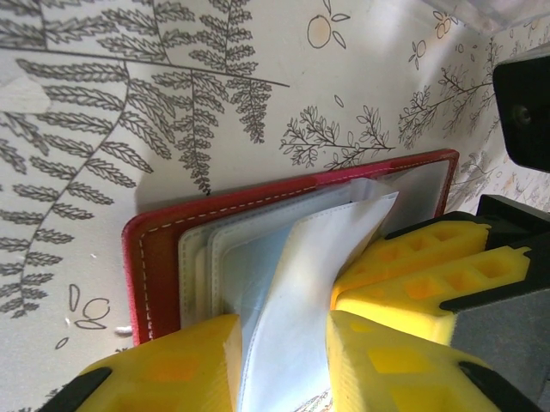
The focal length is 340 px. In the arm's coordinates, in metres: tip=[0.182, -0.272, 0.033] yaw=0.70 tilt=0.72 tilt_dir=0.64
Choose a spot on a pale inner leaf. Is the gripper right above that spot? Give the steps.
Pale inner leaf: pixel (318, 258)
Going straight down, the gripper lands at: (257, 305)
Offset right in the picture ≈ 0.025 m
Offset up in the picture ≈ 0.005 m
Picture right, in the arm's axes = (cos(yaw), sin(yaw)) = (cos(0.70), sin(0.70)) = (0.765, 0.644)
Picture up, in the arm's axes = (-sin(yaw), cos(yaw)) = (-0.644, 0.765)
Move = offset right × picture right + offset up × picture up = 0.025 × (0.765, 0.644) + 0.005 × (-0.644, 0.765) = (0.016, 0.020) m
New position = tip + move = (0.182, -0.272) + (0.016, 0.020) = (0.198, -0.252) m
Length of the move = √(0.016² + 0.020²) = 0.026 m
Lined up (within 0.02 m)? 0.026 ≥ 0.02, so no
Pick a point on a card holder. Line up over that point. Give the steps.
Card holder: pixel (155, 249)
Going straight down, the gripper lands at: (257, 305)
Offset right in the picture ≈ -0.025 m
Offset up in the picture ≈ 0.030 m
Picture right, in the arm's axes = (cos(yaw), sin(yaw)) = (cos(0.70), sin(0.70)) = (0.765, 0.644)
Picture up, in the arm's axes = (-sin(yaw), cos(yaw)) = (-0.644, 0.765)
Move = offset right × picture right + offset up × picture up = -0.025 × (0.765, 0.644) + 0.030 × (-0.644, 0.765) = (-0.038, 0.007) m
New position = tip + move = (0.182, -0.272) + (-0.038, 0.007) = (0.144, -0.265) m
Length of the move = √((-0.038)² + 0.007²) = 0.039 m
Lined up before moving (within 0.02 m)? 0.039 ≥ 0.02, so no
